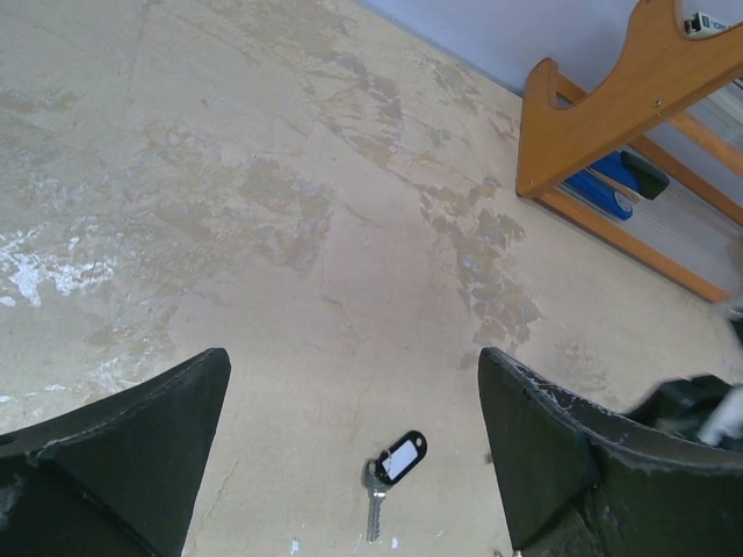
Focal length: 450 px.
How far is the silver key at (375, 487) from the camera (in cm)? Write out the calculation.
True size ≈ 4.8 cm
Endpoints: (373, 459), (379, 533)
Size in pixels = √((379 − 373)² + (533 − 459)²) = 74 px
Depth = focal length × true size ÷ size in pixels = 450 × 4.8 ÷ 74 = 29.2 cm
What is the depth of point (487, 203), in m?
0.451
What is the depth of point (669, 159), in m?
0.613
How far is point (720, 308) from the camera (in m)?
0.602
